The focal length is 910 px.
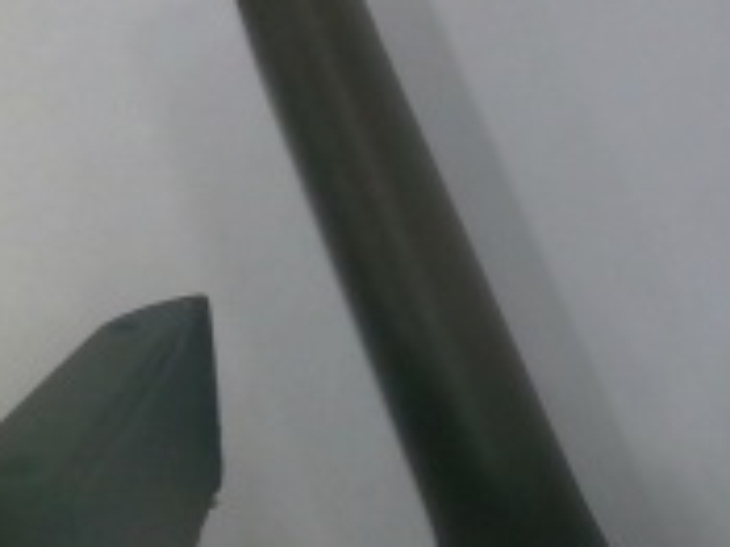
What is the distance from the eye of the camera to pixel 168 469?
85 millimetres

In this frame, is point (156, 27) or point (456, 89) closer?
point (456, 89)

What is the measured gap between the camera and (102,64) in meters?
0.169

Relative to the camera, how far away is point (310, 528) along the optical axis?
12.9 cm

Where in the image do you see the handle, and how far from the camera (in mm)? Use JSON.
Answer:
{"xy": [410, 248], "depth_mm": 101}

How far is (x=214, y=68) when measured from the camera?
16.1 centimetres

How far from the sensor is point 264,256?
146 mm

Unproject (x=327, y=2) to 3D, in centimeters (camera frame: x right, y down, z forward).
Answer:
(-0.5, -3.7, 12.6)

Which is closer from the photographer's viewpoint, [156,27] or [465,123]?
[465,123]

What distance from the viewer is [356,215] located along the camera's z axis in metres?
0.106

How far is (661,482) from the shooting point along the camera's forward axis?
11.6 cm

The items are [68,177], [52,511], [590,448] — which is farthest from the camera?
[68,177]

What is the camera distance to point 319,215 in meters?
0.116

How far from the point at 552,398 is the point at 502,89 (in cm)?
5.0

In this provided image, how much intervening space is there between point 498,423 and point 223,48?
3.78 inches

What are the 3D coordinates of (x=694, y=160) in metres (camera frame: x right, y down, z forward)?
(0.049, -0.017, 0.130)

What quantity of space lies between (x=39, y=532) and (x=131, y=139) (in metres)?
0.107

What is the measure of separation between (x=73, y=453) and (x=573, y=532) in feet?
0.160
